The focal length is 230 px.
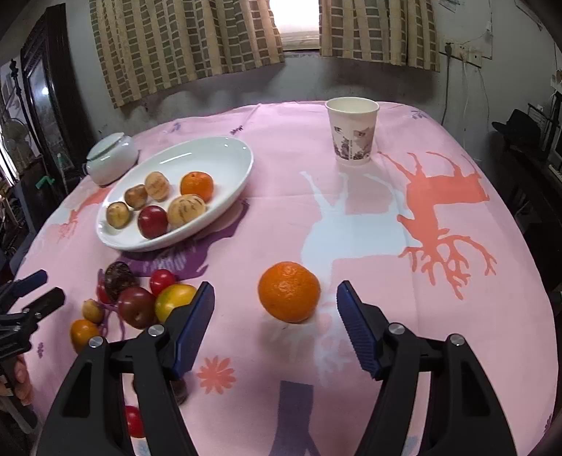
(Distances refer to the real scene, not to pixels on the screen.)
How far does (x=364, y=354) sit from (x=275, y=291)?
0.083 m

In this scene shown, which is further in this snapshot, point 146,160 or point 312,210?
point 146,160

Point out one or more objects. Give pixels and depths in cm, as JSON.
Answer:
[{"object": "lone orange", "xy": [289, 298], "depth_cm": 14.4}, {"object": "paper cup", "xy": [353, 136], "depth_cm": 25.7}]

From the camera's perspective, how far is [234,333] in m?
0.165

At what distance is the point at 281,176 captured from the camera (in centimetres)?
29.6

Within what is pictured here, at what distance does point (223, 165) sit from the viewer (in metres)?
0.328

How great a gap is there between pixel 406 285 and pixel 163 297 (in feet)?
0.656

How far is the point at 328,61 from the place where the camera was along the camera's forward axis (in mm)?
710

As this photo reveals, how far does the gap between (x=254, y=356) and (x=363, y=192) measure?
207 millimetres

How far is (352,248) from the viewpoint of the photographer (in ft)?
0.660

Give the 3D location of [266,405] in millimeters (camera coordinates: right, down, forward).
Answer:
(-9, 125, 121)

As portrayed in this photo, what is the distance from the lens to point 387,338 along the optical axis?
0.071 m

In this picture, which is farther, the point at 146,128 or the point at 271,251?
the point at 146,128

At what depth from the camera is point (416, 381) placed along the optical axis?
0.152 ft

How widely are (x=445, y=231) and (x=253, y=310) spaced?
0.201m

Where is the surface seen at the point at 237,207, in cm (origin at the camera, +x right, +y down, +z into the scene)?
(-5.3, -2.4, 26.8)

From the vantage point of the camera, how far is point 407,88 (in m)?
0.704

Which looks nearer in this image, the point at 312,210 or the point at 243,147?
the point at 312,210
